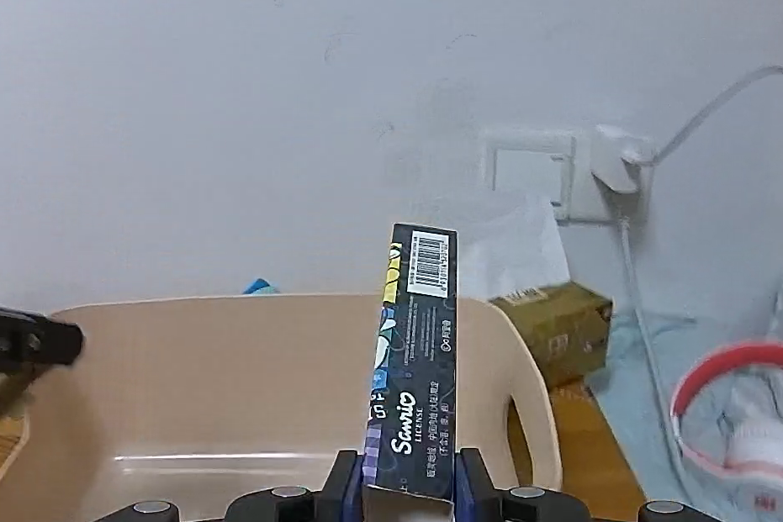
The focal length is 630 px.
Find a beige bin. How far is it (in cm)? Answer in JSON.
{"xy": [206, 400], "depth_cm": 42.0}
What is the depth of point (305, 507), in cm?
10.0
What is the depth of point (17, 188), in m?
0.612
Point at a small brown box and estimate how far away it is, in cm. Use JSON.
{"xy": [562, 324], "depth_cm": 47.9}
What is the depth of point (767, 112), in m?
0.553
